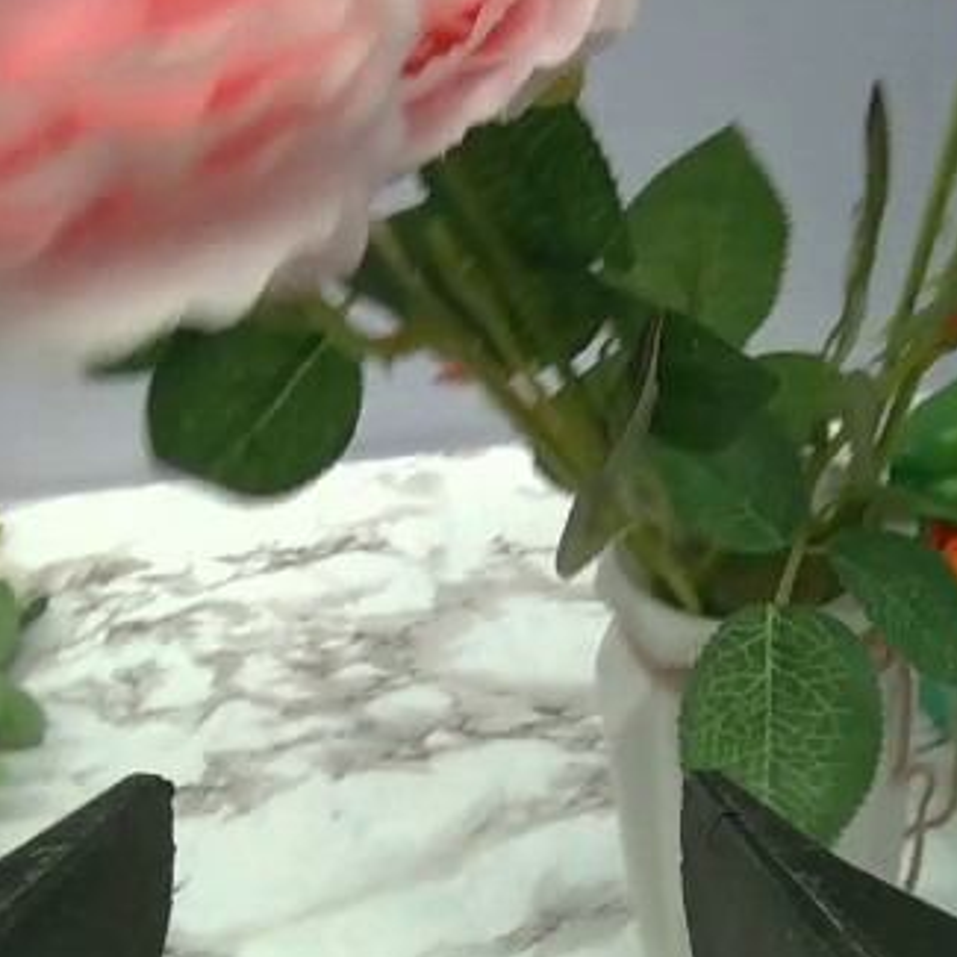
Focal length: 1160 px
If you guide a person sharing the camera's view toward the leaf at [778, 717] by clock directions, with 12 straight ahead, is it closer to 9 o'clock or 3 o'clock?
3 o'clock
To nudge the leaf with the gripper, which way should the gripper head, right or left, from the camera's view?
right
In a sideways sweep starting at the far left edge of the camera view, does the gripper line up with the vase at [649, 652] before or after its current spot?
after
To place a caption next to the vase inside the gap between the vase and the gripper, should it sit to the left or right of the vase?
left
